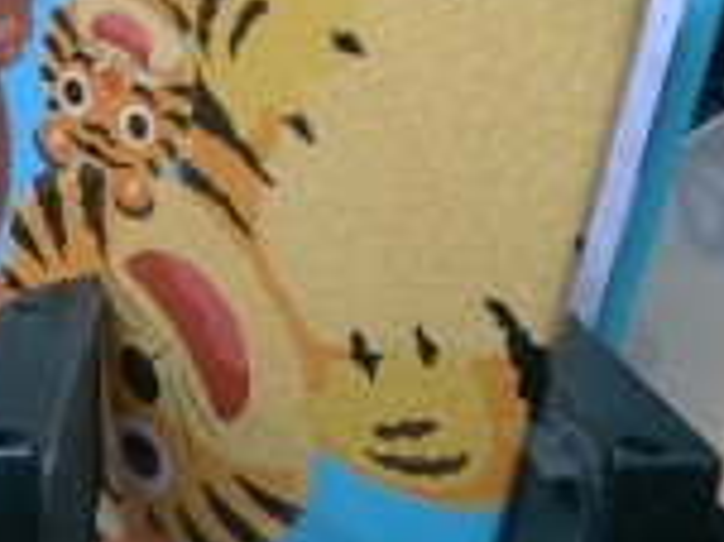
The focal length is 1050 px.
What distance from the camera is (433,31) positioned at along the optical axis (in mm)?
80

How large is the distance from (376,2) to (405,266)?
2.1cm

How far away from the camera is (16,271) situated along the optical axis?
111mm

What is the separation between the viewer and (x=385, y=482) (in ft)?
0.302

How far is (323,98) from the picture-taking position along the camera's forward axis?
3.34 inches

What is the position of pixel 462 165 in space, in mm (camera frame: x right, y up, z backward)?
(7, 8, -82)

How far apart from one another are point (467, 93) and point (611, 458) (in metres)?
0.028

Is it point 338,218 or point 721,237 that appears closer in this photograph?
point 338,218

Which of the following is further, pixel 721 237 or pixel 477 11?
pixel 721 237

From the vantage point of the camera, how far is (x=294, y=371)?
93 mm

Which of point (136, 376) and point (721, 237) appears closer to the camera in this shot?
point (136, 376)

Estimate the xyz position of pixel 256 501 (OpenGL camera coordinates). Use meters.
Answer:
(-0.010, -0.022, -0.099)

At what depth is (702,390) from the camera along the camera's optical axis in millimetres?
324

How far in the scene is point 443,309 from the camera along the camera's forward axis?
0.280ft

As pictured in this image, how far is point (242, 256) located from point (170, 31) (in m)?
0.020

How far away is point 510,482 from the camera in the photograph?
87 mm

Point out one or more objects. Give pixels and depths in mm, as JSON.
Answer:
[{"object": "cover", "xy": [309, 179], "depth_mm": 87}]
